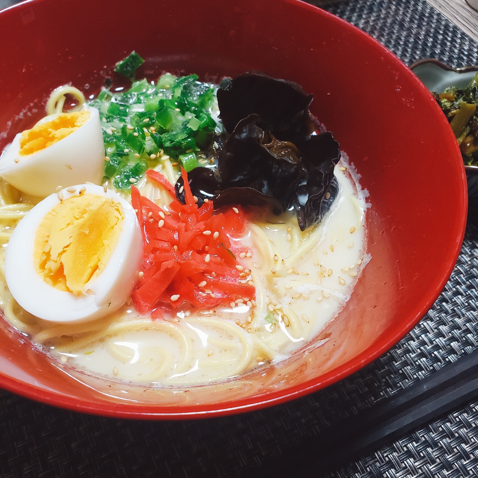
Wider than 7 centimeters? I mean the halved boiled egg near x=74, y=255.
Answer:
No.
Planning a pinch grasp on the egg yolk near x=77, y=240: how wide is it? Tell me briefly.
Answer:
I'd say 2.7 centimeters.
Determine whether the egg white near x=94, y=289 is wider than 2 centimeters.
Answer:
Yes.
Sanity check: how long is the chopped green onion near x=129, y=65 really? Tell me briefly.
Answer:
Roughly 1.4 centimeters.
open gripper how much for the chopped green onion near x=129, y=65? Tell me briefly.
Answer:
That'd be about 0.8 centimeters.
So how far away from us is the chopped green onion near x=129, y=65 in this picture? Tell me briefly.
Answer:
25.5 centimeters, roughly.
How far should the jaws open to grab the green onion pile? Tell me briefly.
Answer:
About 5.7 centimeters.
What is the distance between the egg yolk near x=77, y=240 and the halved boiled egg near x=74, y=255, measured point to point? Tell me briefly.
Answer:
I'd say 0.6 centimeters.
